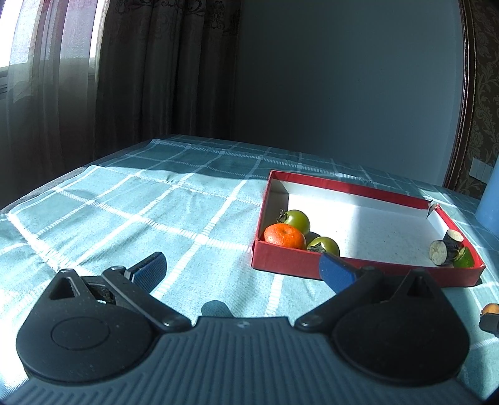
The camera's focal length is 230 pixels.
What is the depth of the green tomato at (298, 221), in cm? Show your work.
Real size ≈ 3.7 cm
Edges: (280, 212), (310, 227)
Apparent size = √((310 - 280)² + (227 - 212)²) = 34 px
Distance from the camera = focal length · real size / apparent size = 230 · 3.7 / 34 = 25.0 cm
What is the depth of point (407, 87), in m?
0.837
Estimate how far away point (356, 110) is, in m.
1.015
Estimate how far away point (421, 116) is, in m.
0.844
